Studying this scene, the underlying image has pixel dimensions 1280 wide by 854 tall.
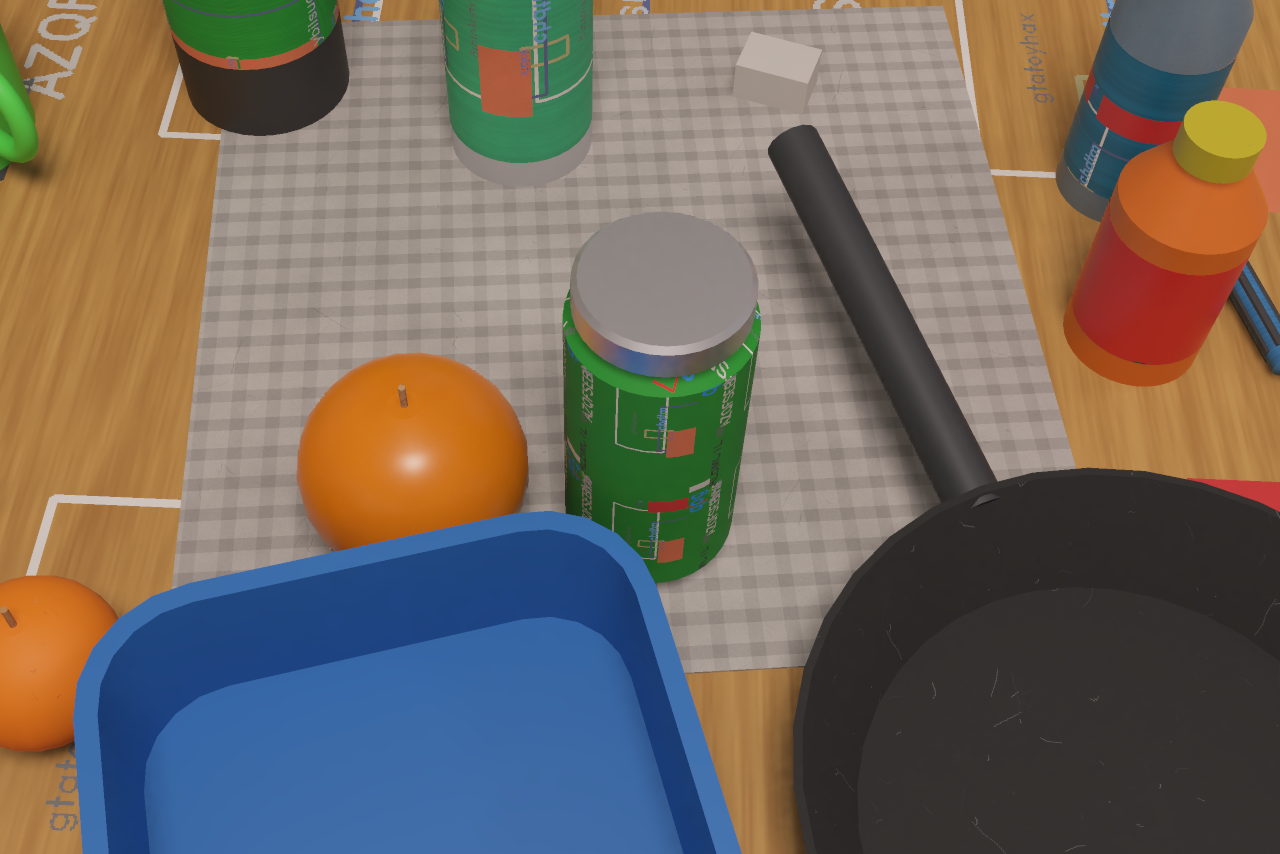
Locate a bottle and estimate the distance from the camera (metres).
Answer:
(1170, 249), 0.582 metres

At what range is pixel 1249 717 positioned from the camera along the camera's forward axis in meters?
0.555

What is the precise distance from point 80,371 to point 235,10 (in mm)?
165

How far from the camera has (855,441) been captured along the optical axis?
0.625 m

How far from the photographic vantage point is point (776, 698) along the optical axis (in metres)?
0.560

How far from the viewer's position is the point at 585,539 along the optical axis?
1.702ft

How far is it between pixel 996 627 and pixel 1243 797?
101mm

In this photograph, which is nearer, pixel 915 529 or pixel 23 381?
pixel 915 529

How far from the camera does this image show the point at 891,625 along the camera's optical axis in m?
0.553

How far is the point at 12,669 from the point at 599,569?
19.4cm

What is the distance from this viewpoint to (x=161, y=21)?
75.8cm

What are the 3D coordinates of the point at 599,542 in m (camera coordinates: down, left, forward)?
(0.039, 0.014, 0.518)

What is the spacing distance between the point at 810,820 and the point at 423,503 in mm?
165

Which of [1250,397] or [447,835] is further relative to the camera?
[1250,397]

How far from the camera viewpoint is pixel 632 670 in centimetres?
55.1

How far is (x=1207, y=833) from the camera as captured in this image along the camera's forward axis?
53.0 cm

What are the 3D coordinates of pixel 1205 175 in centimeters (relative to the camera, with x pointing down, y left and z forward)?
(-9.2, -20.7, 56.6)

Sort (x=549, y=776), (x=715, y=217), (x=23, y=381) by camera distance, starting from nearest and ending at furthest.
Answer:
(x=549, y=776) < (x=23, y=381) < (x=715, y=217)
